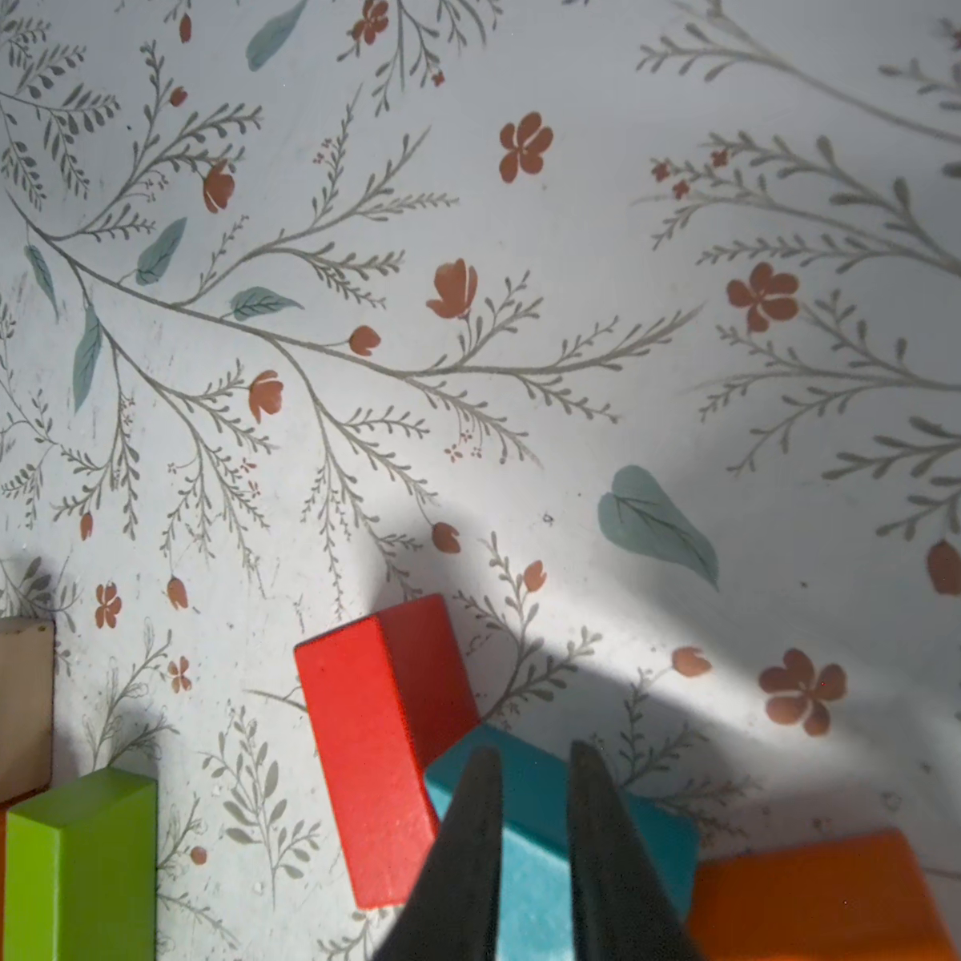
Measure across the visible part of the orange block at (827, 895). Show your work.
True size: about 4.3 cm
Edge pixels: (693, 895), (932, 895)
Size in the image = 932 - 693 = 239 px
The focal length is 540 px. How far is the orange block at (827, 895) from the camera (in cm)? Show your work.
Depth = focal length * true size / size in the image = 540 * 4.3 / 239 = 9.7 cm
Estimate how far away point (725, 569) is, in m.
0.122
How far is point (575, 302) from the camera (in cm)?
13.8
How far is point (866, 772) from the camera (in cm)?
11.0
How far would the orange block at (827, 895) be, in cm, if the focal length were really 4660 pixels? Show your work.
Depth = focal length * true size / size in the image = 4660 * 4.3 / 239 = 83.8 cm
